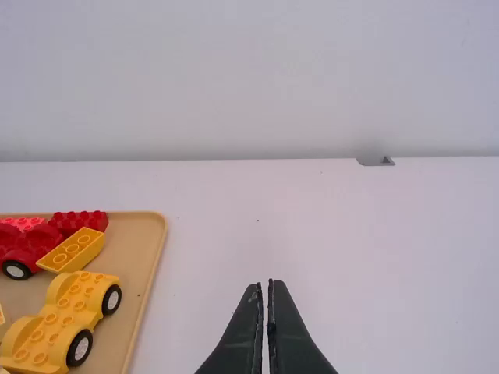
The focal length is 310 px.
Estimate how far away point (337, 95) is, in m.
0.534
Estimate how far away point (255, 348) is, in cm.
6.0
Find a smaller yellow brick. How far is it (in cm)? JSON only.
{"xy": [74, 248], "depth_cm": 33.3}
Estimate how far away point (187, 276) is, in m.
0.333
